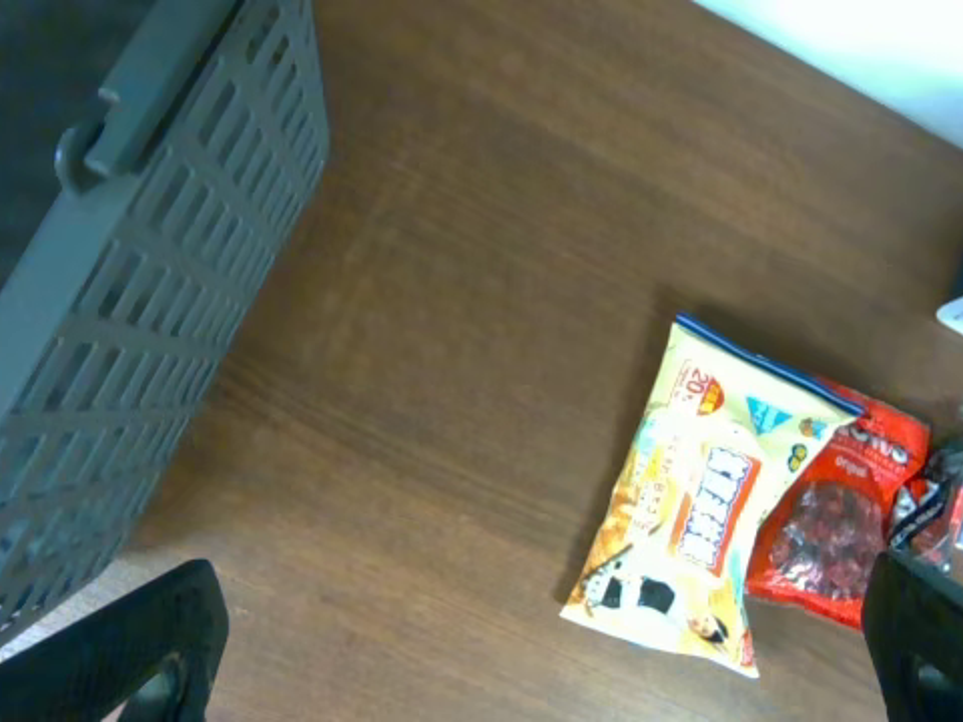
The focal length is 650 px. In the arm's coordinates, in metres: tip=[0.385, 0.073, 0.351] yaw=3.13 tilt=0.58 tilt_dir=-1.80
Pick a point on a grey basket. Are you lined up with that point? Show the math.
Grey basket: at (63, 364)
Spot straight below the gripper: (474, 468)
Error right in the image ≈ -0.149 m
Error up in the image ≈ 0.046 m
Image right, in the arm's axes = (cos(yaw), sin(yaw)) = (cos(3.13), sin(3.13)) = (-1.000, 0.012)
Image up, in the arm's axes = (-sin(yaw), cos(yaw)) = (-0.012, -1.000)
Move = error right × image right + error up × image up = -0.149 × (-1.000, 0.012) + 0.046 × (-0.012, -1.000) = (0.148, -0.048) m
Goal = tip + move = (0.385, 0.073) + (0.148, -0.048) = (0.533, 0.025) m
Length of the move = √(0.148² + (-0.048)²) = 0.156 m
Lined up (within 0.02 m)? 0.156 ≥ 0.02, so no
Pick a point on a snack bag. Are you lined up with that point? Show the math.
Snack bag: at (741, 420)
Spot straight below the gripper: (474, 468)
Error right in the image ≈ 0.174 m
Error up in the image ≈ 0.034 m
Image right, in the arm's axes = (cos(yaw), sin(yaw)) = (cos(3.13), sin(3.13)) = (-1.000, 0.012)
Image up, in the arm's axes = (-sin(yaw), cos(yaw)) = (-0.012, -1.000)
Move = error right × image right + error up × image up = 0.174 × (-1.000, 0.012) + 0.034 × (-0.012, -1.000) = (-0.174, -0.032) m
Goal = tip + move = (0.385, 0.073) + (-0.174, -0.032) = (0.211, 0.041) m
Length of the move = √((-0.174)² + (-0.032)²) = 0.177 m
Lined up (within 0.02 m)? 0.177 ≥ 0.02, so no
